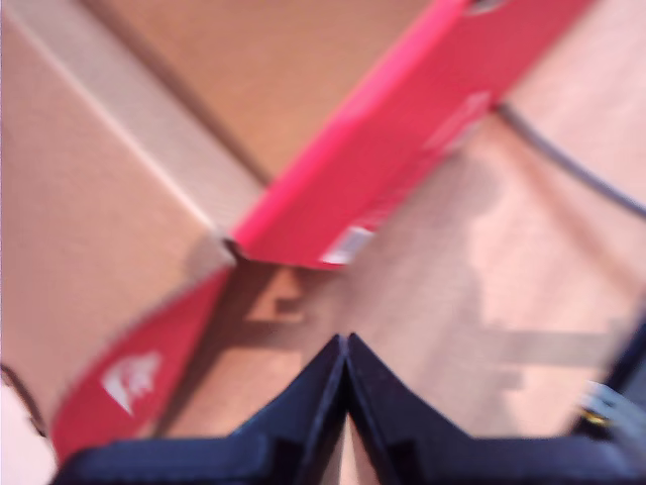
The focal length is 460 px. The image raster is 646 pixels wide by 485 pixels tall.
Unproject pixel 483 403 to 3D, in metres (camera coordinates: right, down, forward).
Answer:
(0.066, 0.067, 0.202)

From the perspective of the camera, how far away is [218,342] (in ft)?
0.774

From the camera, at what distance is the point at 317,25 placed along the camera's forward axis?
24.1 centimetres

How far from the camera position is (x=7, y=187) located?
17.5cm

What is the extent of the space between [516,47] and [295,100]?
0.355 feet

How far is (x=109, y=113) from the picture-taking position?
0.132 meters

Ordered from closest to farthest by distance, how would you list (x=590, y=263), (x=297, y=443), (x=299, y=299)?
(x=297, y=443)
(x=590, y=263)
(x=299, y=299)

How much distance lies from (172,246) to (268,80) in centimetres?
14.4

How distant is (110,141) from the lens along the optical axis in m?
0.131

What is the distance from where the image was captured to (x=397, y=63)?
0.419 ft

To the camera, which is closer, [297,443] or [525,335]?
[297,443]

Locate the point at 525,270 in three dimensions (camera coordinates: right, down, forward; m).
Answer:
(0.085, 0.008, 0.204)

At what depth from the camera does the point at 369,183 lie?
171mm

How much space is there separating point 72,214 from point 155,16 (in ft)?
0.554

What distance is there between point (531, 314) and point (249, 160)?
15.7cm

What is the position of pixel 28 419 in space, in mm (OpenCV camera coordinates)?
(-160, 88, 239)

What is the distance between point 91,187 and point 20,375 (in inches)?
6.28

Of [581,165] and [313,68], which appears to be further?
[313,68]

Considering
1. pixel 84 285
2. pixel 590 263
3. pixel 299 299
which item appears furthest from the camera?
pixel 299 299

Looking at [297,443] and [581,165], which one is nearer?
[297,443]

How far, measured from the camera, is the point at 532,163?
20.9 centimetres

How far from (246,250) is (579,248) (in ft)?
0.486

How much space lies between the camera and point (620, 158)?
20.0 centimetres
